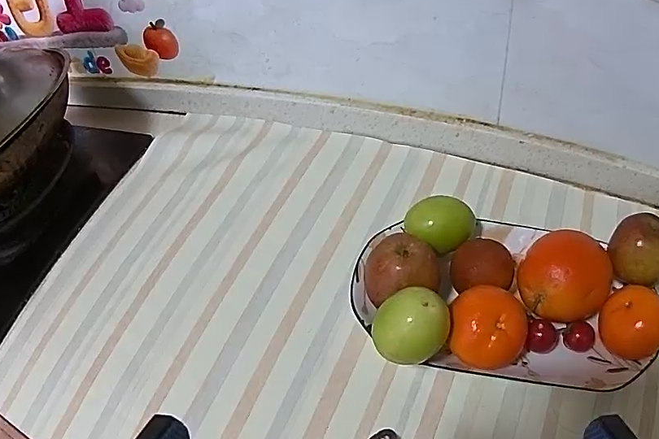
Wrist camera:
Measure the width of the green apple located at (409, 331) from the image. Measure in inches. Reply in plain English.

Looks like 2.2 in.

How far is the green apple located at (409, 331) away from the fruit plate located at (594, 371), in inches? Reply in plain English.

6.6 in or so.

